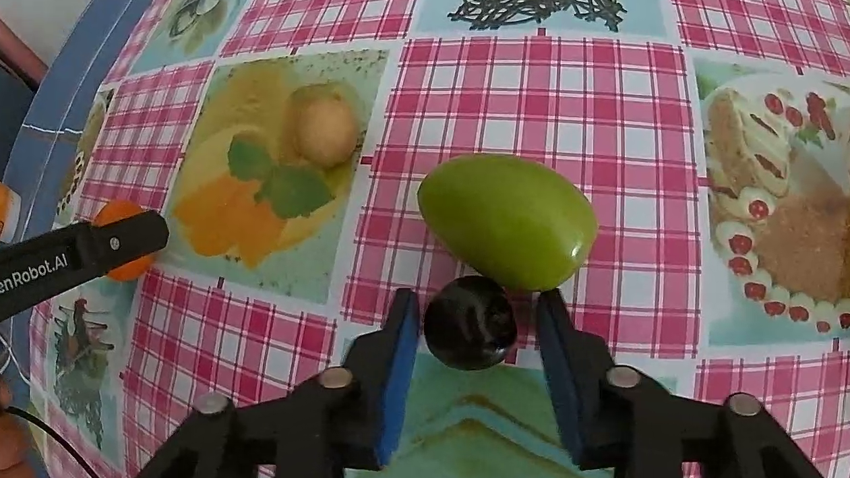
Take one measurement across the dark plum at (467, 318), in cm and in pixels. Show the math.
Physical size ≈ 2.7 cm
Endpoints: (457, 278), (480, 370)
Apparent size = √((480 − 457)² + (370 − 278)²) = 95 px
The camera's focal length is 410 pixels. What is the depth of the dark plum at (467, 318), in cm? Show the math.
Distance from the camera = focal length × physical size / apparent size = 410 × 2.7 / 95 = 11.7 cm
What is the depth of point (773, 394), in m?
0.10
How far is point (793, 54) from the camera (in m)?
0.14
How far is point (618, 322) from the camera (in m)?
0.12
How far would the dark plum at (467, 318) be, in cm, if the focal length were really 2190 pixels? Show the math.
Distance from the camera = focal length × physical size / apparent size = 2190 × 2.7 / 95 = 62.2 cm
